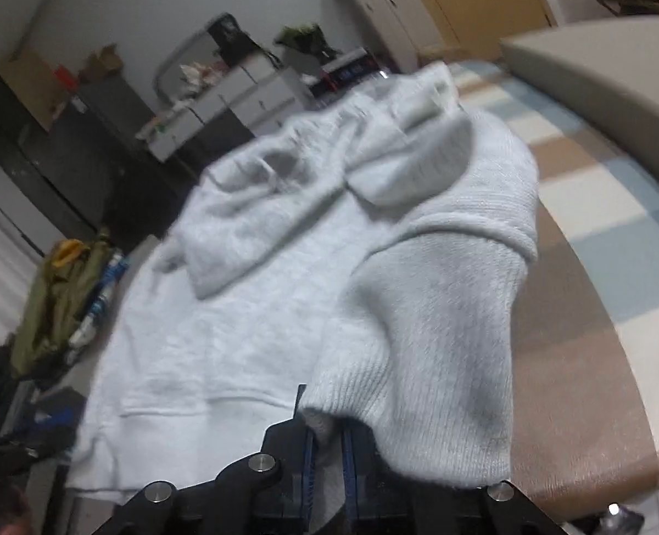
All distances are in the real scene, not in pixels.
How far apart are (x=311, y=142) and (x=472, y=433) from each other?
0.44 metres

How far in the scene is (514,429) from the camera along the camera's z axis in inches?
4.46

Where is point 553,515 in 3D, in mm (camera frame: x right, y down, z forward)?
(84, 88, 79)

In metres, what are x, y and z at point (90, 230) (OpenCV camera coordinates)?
(-1.825, -0.345, 2.129)

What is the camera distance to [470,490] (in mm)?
63

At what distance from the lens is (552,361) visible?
0.12m

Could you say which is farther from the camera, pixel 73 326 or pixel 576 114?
pixel 73 326

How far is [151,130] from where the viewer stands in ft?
5.74

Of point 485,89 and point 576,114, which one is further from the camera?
point 485,89

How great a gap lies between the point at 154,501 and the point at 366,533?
0.05 meters

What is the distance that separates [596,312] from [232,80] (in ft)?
6.08

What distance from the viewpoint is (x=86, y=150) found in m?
1.70

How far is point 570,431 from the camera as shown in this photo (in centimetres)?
9.8

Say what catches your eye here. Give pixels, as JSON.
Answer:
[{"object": "checked table", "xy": [649, 311]}]

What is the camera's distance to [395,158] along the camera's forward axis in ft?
1.04

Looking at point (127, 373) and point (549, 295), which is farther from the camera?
point (127, 373)

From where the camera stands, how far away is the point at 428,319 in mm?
86

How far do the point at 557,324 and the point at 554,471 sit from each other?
0.232ft
